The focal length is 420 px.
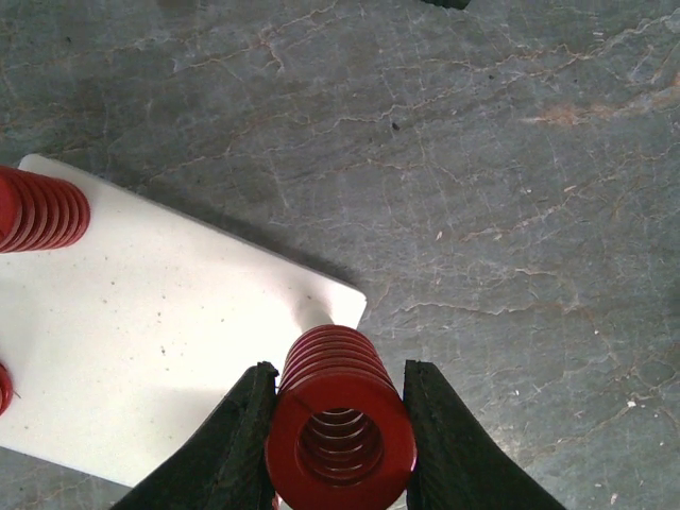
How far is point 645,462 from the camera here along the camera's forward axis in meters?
0.238

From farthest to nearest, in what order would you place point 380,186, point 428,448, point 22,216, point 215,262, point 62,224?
1. point 380,186
2. point 215,262
3. point 62,224
4. point 22,216
5. point 428,448

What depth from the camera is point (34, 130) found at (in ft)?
0.606

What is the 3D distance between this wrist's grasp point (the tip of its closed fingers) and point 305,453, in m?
0.016

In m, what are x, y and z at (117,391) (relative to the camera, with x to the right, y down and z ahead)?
(-0.102, 0.059, 0.183)

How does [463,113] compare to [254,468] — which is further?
[463,113]

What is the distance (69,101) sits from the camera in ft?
0.611

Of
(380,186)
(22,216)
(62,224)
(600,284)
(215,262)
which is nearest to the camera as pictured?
(22,216)

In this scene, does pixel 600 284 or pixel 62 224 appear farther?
pixel 600 284

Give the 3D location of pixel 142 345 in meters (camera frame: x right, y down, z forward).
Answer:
(-0.090, 0.038, 0.183)

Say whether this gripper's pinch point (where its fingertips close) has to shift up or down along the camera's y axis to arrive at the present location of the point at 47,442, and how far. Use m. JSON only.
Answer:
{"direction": "down", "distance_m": 0.047}

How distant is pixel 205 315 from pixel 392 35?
163 millimetres

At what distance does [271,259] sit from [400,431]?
0.400 feet

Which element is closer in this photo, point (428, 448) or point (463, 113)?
point (428, 448)

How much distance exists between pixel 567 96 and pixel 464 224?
0.297ft

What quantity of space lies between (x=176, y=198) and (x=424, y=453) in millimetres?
165

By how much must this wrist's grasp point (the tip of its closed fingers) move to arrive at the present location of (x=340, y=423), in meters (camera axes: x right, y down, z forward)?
(-0.002, 0.003, -0.003)

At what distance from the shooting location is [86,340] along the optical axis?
0.180 meters

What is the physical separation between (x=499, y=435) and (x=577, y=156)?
0.514 feet

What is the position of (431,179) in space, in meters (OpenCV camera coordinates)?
(0.044, -0.041, 0.212)

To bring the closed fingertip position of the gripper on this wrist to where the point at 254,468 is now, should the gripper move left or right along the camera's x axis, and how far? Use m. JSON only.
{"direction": "left", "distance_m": 0.018}

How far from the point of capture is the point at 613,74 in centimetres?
22.4

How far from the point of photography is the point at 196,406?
18.8 centimetres

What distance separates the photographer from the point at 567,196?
223mm

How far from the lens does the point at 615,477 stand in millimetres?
235

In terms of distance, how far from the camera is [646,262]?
232 millimetres
